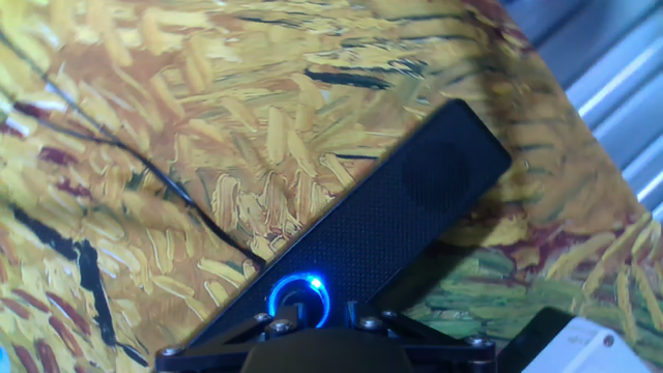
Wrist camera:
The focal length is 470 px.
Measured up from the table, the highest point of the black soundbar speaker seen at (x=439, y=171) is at 5.9 centimeters.
